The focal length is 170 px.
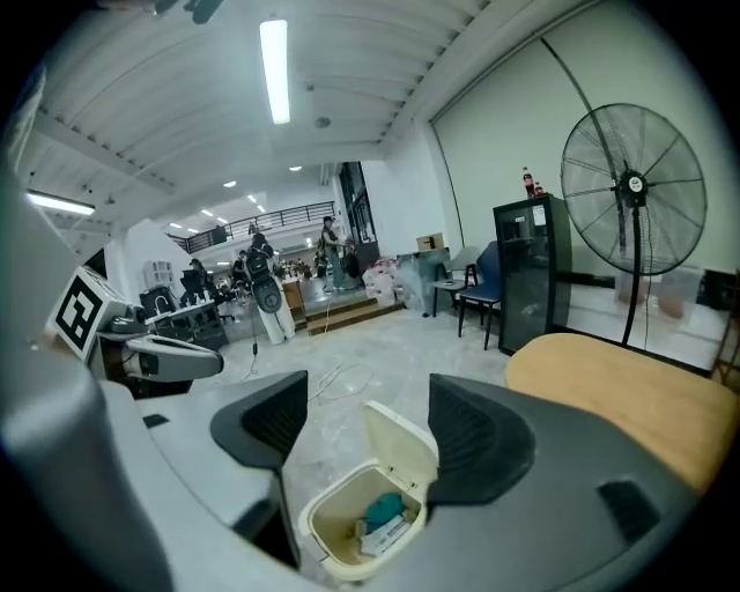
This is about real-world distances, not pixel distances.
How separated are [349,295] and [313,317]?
79.7cm

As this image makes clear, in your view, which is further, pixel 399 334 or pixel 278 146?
pixel 278 146

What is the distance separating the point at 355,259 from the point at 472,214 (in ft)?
7.158

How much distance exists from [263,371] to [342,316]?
1293 millimetres

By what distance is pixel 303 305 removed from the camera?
272.2cm

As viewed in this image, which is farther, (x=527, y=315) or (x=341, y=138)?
(x=341, y=138)

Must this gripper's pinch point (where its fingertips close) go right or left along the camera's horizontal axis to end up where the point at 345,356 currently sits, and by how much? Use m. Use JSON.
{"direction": "left", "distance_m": 0.203}

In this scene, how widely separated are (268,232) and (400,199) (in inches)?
125.41

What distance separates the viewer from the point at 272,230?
3872 millimetres

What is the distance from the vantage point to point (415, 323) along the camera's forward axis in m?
2.033

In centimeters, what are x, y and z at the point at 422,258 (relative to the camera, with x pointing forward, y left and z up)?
(198.5, -65.5, 39.3)

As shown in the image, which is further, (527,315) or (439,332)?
(439,332)

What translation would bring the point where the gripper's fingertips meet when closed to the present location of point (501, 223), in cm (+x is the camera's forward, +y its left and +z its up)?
(80.1, -86.0, 48.5)

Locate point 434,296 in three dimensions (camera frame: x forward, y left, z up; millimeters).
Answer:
(2061, -824, -60)

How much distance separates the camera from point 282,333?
7.331ft

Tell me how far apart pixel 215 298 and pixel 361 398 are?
3039 millimetres

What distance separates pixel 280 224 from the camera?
3910mm

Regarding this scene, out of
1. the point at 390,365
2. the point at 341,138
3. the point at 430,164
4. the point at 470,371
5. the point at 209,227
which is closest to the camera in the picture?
the point at 470,371

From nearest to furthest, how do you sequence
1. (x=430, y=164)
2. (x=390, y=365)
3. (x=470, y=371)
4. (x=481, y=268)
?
(x=470, y=371), (x=390, y=365), (x=481, y=268), (x=430, y=164)

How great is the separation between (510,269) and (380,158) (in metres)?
3.086

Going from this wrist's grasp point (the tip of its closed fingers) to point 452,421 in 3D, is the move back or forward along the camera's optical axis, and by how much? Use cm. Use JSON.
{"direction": "back", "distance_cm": 5.5}

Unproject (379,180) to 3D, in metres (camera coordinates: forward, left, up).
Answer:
(3.279, -0.267, 2.310)

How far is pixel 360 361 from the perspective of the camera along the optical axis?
4.905 ft

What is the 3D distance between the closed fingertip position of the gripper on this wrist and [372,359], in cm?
148.7

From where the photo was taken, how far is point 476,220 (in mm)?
1789

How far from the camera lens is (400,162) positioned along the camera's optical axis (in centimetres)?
246.5

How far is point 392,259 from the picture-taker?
3.051 m
